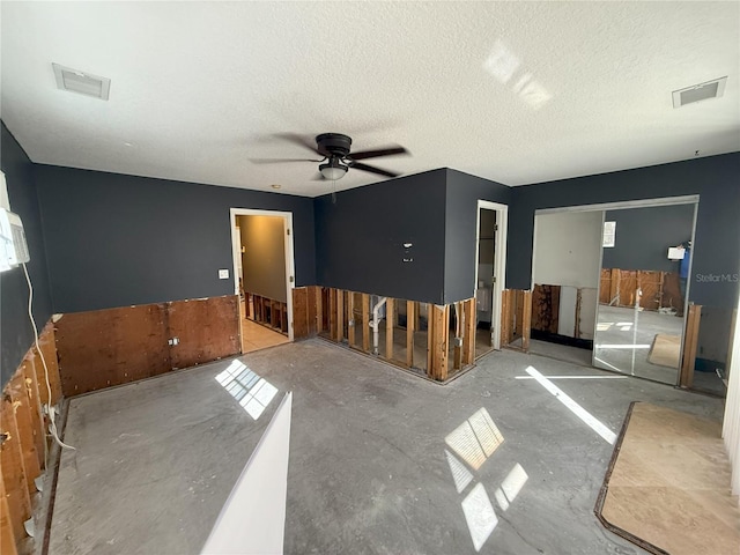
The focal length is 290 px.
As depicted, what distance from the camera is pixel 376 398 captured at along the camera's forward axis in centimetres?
304

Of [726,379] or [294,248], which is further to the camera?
[294,248]

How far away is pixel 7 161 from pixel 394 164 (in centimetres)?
308

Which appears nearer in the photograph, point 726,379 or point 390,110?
point 390,110

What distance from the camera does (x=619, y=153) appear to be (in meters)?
2.78

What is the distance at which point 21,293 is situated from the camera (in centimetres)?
214

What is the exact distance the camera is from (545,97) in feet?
5.74

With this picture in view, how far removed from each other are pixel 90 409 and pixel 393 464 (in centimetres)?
308

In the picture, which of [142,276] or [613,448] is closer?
[613,448]

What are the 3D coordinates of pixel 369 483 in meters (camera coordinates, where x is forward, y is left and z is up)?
(1.93, 0.00, -1.39)

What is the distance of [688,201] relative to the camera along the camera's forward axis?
305 centimetres

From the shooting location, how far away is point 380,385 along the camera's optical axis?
10.9 ft

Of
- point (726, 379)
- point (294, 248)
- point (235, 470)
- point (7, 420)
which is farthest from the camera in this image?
point (294, 248)

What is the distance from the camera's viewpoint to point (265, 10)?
3.61ft

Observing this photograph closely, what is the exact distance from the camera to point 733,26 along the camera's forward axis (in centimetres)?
120

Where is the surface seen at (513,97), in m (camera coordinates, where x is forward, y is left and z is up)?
(1.74, -0.88, 1.09)

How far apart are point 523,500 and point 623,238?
3.53 meters

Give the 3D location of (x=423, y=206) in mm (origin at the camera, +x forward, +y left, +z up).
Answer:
(3430, -644, 851)

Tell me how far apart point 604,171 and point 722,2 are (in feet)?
9.15

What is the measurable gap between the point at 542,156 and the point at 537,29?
6.45 feet

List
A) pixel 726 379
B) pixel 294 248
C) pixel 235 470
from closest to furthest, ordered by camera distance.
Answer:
pixel 235 470
pixel 726 379
pixel 294 248

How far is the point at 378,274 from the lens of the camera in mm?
4070

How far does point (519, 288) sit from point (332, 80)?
3929 millimetres
